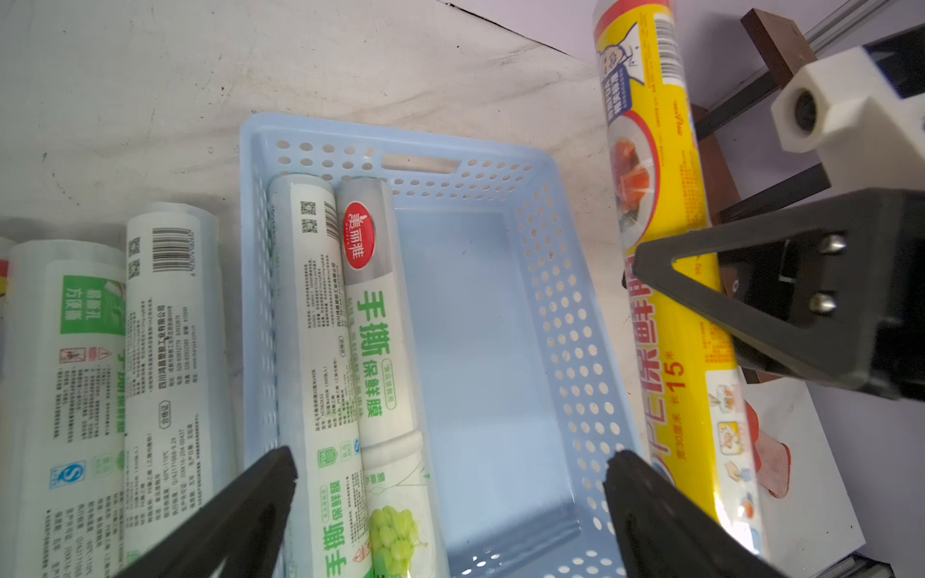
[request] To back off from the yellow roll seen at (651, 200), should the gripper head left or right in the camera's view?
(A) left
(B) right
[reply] A
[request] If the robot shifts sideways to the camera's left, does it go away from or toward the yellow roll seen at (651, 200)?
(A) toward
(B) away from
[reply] B
